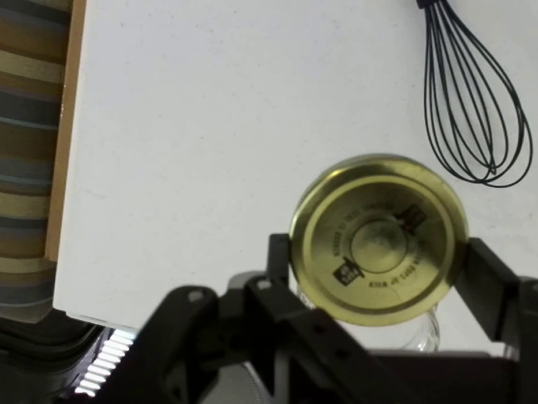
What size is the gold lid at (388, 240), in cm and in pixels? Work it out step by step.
True size ≈ 6.5 cm
Endpoints: (290, 240), (466, 240)
Apparent size = 466 − 290 = 176 px
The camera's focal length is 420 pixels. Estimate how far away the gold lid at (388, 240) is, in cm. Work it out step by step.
Distance from the camera = focal length × true size ÷ apparent size = 420 × 6.5 ÷ 176 = 15.5 cm
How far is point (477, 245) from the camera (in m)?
0.15
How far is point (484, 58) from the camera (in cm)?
32.2
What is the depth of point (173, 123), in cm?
34.4
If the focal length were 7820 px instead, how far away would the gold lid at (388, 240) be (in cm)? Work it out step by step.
Distance from the camera = focal length × true size ÷ apparent size = 7820 × 6.5 ÷ 176 = 288.8 cm
